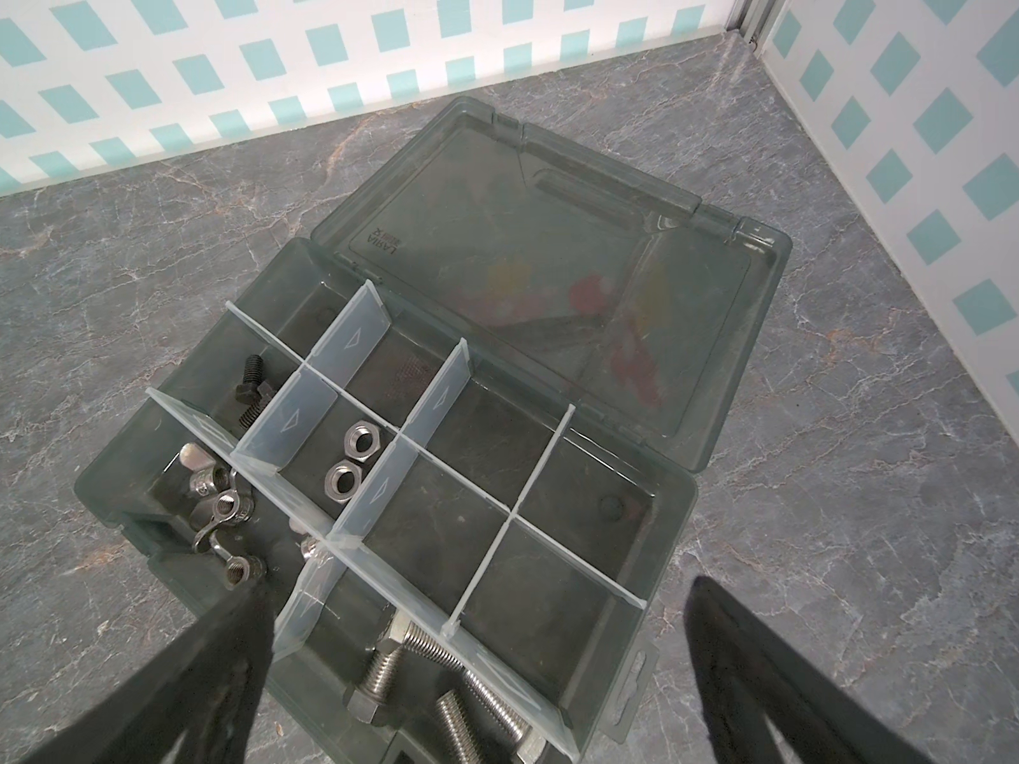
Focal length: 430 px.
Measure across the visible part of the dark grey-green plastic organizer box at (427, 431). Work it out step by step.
Real span ≈ 40.5 cm
Opposite edges: (300, 724), (556, 136)
Span in pixels = √((556 - 300)² + (724 - 136)²) = 641 px
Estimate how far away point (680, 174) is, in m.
0.358
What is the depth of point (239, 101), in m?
0.420
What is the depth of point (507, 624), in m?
0.247
